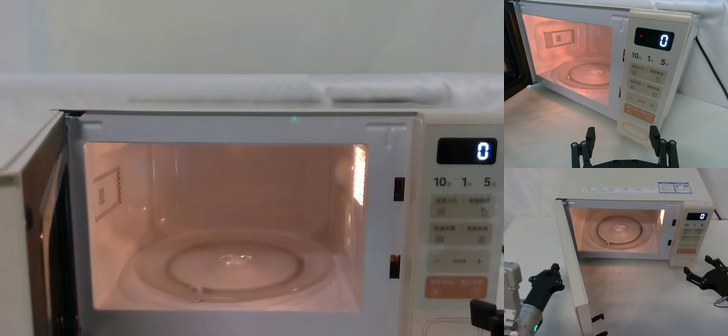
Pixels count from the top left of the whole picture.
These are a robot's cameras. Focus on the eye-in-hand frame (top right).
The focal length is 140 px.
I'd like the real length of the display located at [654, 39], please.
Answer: close to 52mm
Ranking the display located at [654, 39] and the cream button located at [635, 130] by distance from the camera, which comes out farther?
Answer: The more distant is the cream button.
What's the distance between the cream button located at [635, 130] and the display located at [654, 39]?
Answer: ~172mm
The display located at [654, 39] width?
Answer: Around 23mm, I'd say.
